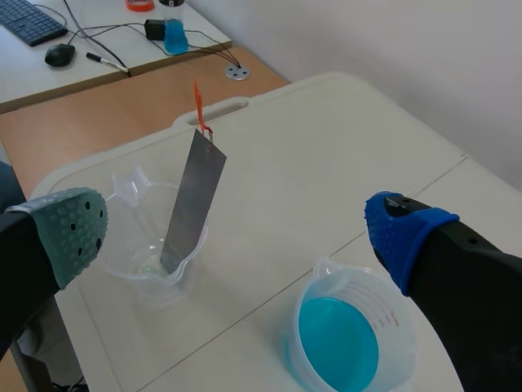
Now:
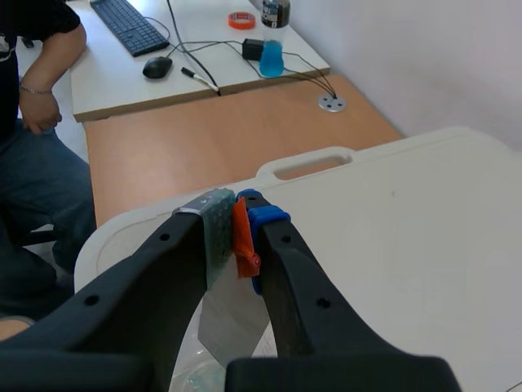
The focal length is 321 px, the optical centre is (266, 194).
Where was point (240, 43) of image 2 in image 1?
[141, 24]
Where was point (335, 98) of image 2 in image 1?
[240, 67]
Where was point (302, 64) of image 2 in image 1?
[205, 40]
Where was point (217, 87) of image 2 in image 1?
[126, 69]
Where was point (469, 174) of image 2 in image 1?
[338, 103]
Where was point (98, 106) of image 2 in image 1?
[2, 98]
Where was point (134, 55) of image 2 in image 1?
[31, 44]
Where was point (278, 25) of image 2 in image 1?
[175, 4]
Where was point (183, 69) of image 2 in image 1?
[88, 55]
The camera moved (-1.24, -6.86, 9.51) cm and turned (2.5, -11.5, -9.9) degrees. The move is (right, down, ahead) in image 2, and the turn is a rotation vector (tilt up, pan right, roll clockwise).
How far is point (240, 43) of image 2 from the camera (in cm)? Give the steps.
Match in image 1: (141, 24)
Lens distortion: small
Without the rotation = (141, 24) rotated by (-2.5, 11.5, 9.9) degrees = (239, 37)
Disparity in y = 37 - 43 = -6 px, too small to triangulate
Depth: about 96.2 cm
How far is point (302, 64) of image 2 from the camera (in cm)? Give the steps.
Match in image 1: (205, 40)
Lens distortion: small
Without the rotation = (205, 40) rotated by (-2.5, 11.5, 9.9) degrees = (296, 56)
Disparity in y = 56 - 64 = -8 px, too small to triangulate
Depth: about 90.9 cm
